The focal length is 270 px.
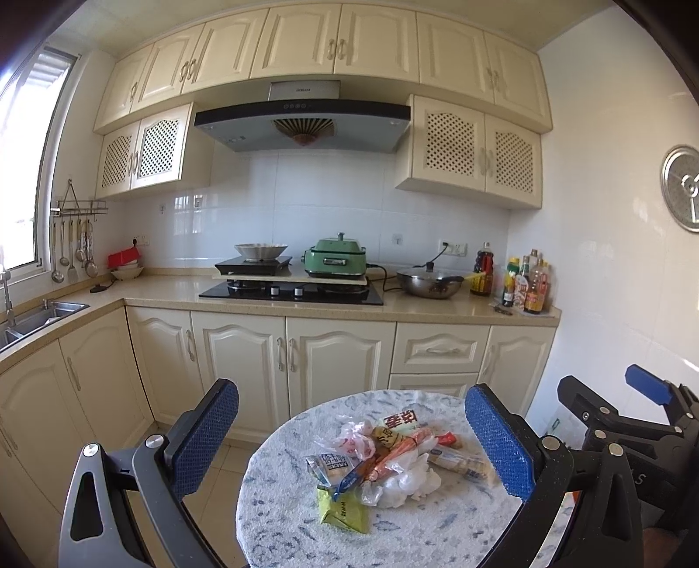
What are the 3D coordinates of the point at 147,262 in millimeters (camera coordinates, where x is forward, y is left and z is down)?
(1335, 1249, -270)

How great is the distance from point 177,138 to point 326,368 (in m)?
1.229

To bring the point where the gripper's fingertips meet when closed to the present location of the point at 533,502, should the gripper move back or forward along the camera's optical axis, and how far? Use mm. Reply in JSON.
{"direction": "back", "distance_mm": 87}

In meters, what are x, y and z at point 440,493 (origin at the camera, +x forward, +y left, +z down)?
(0.324, -0.133, 0.278)

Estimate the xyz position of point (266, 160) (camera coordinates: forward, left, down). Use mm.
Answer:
(1255, 445, -771)

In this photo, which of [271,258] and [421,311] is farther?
[271,258]

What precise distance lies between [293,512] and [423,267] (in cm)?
123.5

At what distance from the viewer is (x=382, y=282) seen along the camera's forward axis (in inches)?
54.89

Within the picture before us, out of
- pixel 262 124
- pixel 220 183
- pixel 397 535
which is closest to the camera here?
pixel 397 535

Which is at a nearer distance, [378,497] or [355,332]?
[378,497]

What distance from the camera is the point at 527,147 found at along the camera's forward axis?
3.345 ft

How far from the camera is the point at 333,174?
4.285 ft

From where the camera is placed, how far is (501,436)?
3.08 inches

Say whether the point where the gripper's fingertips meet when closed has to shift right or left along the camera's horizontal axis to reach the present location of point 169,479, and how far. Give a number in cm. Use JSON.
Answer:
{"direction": "left", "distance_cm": 5.3}

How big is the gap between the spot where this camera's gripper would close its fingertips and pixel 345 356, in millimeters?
839

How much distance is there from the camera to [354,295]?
1.121m

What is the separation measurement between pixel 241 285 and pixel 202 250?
52.6cm

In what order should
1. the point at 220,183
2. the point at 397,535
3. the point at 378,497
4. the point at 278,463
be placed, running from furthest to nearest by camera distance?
the point at 220,183 → the point at 278,463 → the point at 378,497 → the point at 397,535

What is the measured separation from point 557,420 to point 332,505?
1.059 m

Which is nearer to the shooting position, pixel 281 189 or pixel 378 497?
pixel 378 497

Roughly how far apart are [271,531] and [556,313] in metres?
1.328

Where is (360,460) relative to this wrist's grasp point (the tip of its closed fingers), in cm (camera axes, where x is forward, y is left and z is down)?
(21.8, -1.4, 18.6)

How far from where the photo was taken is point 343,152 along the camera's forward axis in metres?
1.275

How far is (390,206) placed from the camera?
4.488ft

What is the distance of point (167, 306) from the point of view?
864 millimetres

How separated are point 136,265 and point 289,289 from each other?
1.093 meters

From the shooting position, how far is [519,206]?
1.217 m
